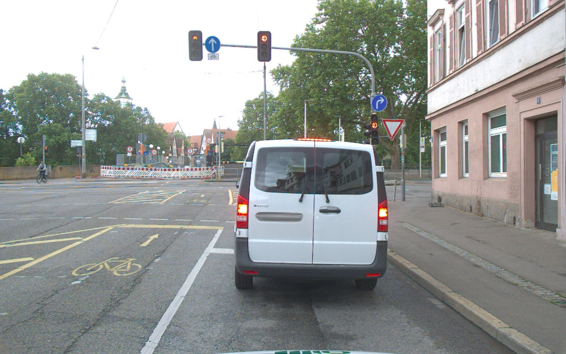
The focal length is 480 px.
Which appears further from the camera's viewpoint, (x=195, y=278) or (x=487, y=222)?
(x=487, y=222)

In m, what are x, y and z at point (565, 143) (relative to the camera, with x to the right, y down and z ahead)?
(5.70, -0.59, 9.74)

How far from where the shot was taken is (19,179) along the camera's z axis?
4440 centimetres

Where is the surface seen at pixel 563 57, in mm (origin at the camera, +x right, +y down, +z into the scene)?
(5572, -2236, 9621)

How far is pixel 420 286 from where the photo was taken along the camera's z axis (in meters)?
6.53

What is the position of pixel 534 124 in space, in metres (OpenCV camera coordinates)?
(5.93, -1.14, 11.41)

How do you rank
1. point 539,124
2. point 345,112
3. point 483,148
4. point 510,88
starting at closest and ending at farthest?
point 539,124, point 510,88, point 483,148, point 345,112

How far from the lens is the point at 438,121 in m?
18.5

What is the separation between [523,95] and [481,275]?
20.3 feet

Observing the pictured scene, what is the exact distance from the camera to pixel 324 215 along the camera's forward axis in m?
5.42

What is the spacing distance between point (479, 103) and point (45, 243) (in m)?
12.2

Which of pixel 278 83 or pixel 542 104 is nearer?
pixel 542 104

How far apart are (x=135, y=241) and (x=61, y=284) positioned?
3.40 metres

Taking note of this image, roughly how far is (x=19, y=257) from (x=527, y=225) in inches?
425

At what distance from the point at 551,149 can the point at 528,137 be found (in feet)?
1.87

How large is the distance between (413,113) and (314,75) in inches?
523

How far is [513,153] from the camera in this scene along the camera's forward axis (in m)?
12.1

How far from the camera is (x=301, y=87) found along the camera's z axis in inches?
2032

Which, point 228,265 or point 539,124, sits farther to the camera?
point 539,124

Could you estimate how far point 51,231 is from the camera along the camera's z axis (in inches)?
426

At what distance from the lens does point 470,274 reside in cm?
688

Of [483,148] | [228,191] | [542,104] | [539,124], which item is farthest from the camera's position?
[228,191]

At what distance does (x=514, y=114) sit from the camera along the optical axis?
39.5 ft
